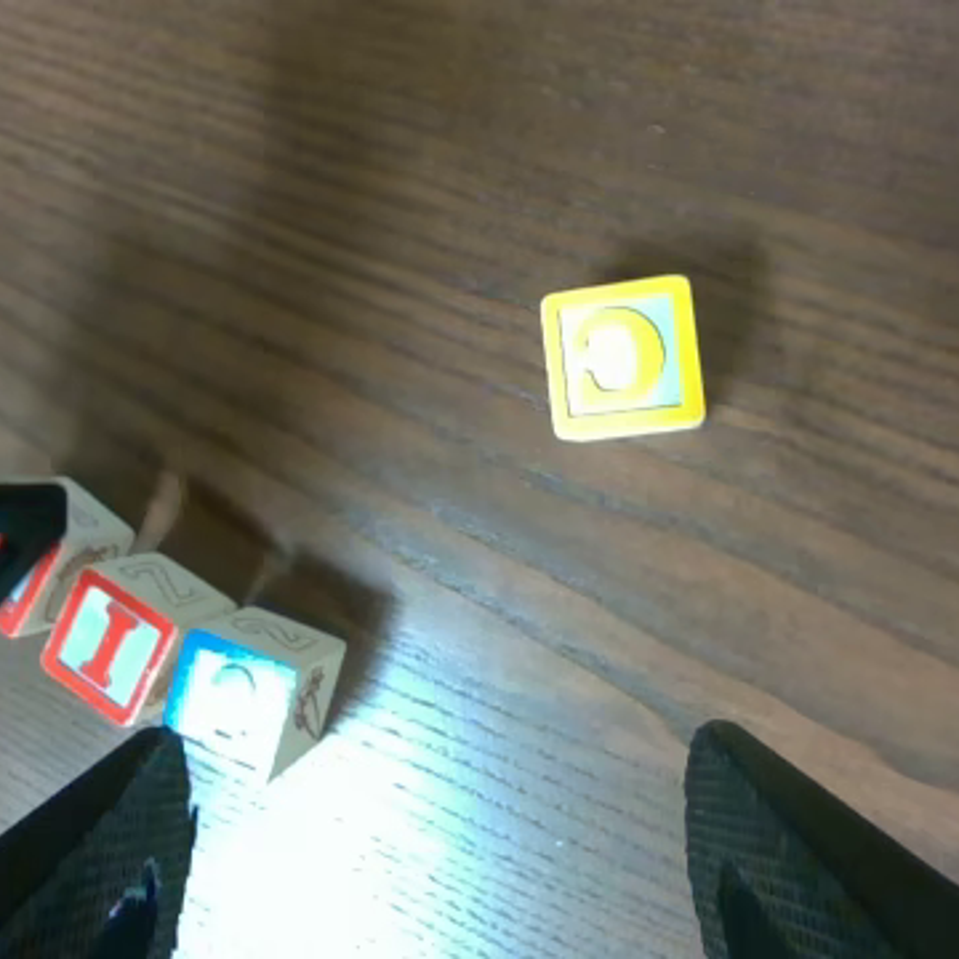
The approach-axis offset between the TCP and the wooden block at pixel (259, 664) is 8.7 cm.
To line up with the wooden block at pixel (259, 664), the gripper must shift left.
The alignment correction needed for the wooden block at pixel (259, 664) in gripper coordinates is 3.8 cm to the left and 4.8 cm down.
